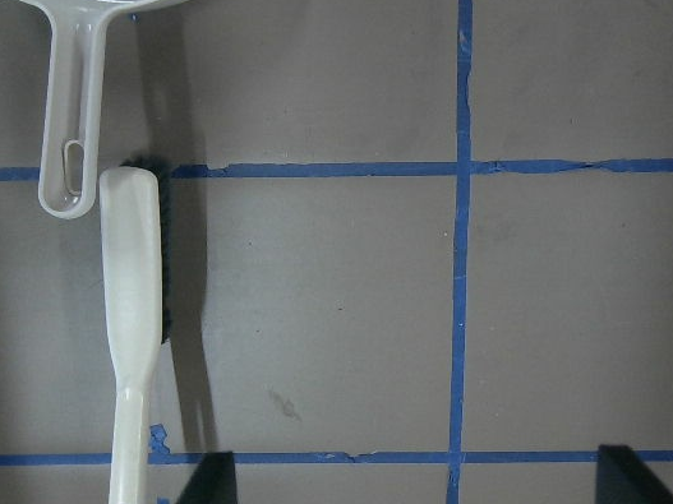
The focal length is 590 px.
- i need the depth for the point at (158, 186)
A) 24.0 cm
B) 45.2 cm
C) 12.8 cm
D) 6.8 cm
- B
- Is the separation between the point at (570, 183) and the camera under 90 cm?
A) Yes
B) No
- A
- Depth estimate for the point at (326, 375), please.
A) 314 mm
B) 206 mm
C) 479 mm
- C
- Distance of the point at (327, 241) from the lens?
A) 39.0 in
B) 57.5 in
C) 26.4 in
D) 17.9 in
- D
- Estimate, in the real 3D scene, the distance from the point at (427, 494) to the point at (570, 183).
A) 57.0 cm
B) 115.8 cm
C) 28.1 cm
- C
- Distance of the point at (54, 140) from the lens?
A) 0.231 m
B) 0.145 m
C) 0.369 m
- C
